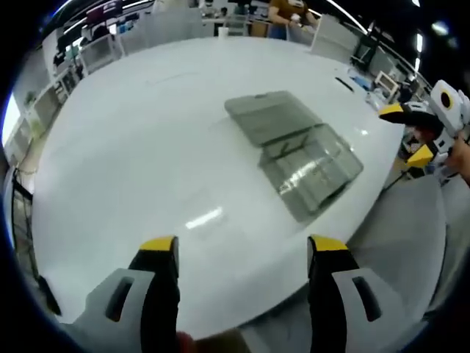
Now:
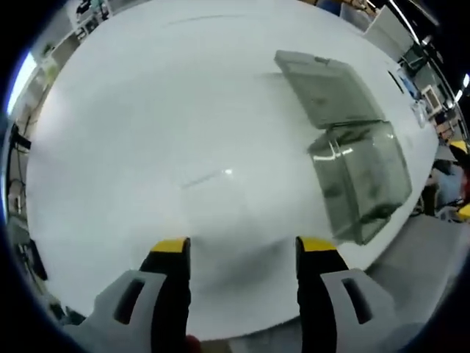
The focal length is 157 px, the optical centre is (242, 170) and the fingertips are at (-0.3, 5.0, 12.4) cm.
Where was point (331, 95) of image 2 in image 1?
[271, 120]
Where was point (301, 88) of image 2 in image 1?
[243, 124]
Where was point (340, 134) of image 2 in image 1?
[280, 147]
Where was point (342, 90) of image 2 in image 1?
[282, 112]
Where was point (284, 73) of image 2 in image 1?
[231, 116]
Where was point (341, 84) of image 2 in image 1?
[281, 108]
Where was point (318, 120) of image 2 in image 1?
[258, 142]
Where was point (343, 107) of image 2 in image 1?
[280, 127]
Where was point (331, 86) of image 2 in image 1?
[272, 113]
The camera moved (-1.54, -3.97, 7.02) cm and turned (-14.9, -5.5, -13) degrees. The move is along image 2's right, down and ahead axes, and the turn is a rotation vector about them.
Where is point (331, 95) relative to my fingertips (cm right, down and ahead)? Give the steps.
In image 1: (271, 120)
Lens distortion: too large to triangulate
Estimated depth ~ 16.5 cm
Right of the camera ~ 11.9 cm
Down from the camera ~ -10.0 cm
From the fingertips = (right, down, depth) - fingertips = (11.9, -10.0, 16.5) - (-0.3, 5.0, 12.4) = (12.2, -15.0, 4.1) cm
Between the fingers? no
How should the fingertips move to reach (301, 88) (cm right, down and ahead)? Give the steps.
In image 1: (243, 124)
Lens distortion: too large to triangulate
Estimated depth ~ 14.1 cm
Right of the camera ~ 6.3 cm
Down from the camera ~ -8.7 cm
From the fingertips = (right, down, depth) - fingertips = (6.3, -8.7, 14.1) - (-0.3, 5.0, 12.4) = (6.6, -13.7, 1.7) cm
Between the fingers? no
